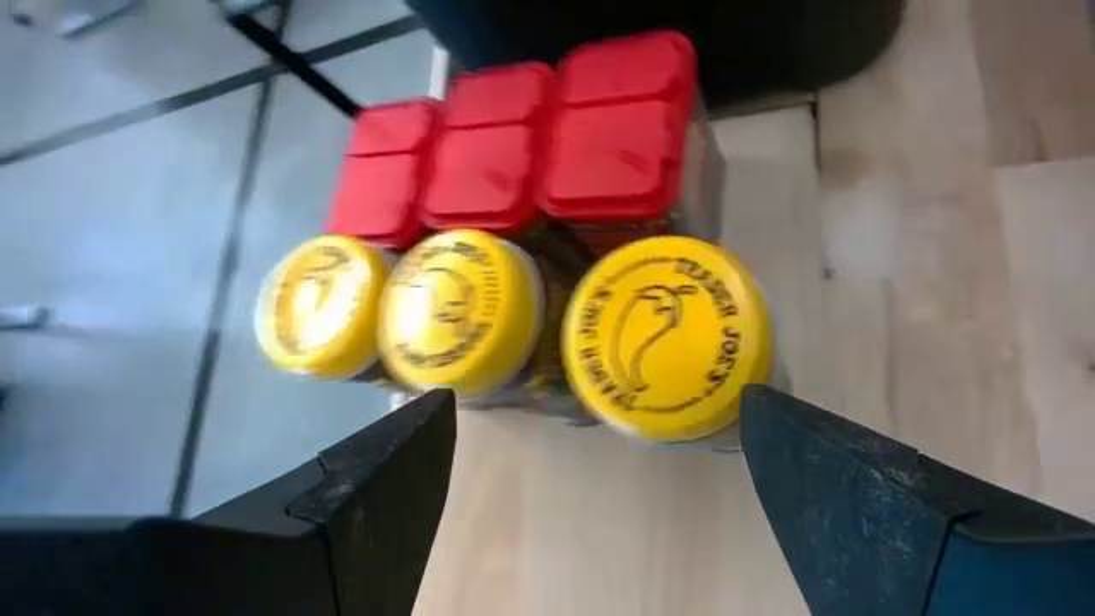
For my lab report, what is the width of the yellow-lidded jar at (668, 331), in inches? Close to 1.9in.
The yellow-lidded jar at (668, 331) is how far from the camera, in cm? Maybe 12.8cm.
